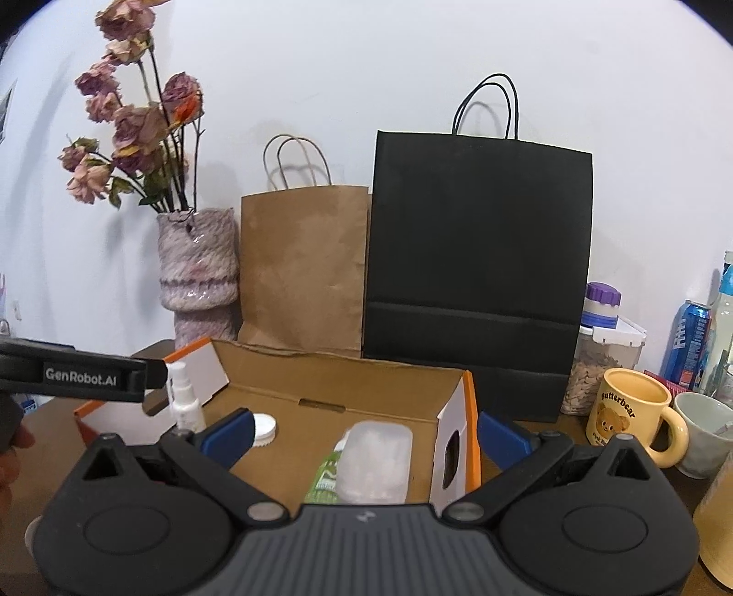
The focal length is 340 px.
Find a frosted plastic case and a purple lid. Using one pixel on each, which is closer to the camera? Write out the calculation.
Frosted plastic case: at (376, 461), depth ≈ 19.7 cm
Purple lid: at (603, 294), depth ≈ 33.4 cm
Comparison: 19.7 < 33.4
Closer: frosted plastic case
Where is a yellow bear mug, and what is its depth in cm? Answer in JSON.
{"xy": [630, 415], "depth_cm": 27.6}
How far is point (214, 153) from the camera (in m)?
0.498
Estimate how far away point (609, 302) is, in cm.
33.4
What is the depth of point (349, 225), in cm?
43.1
